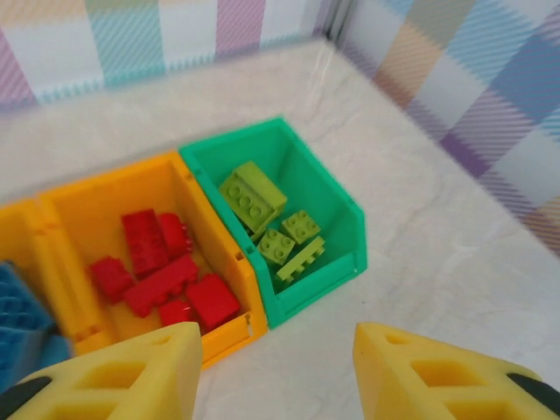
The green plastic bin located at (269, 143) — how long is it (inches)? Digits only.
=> 7.1
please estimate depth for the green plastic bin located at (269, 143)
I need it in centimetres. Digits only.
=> 37.3
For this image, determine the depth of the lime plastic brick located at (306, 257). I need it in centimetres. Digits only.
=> 33.7
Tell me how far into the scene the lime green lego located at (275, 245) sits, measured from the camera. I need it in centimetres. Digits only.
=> 35.0
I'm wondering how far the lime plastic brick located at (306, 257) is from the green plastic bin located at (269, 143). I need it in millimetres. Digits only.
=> 129
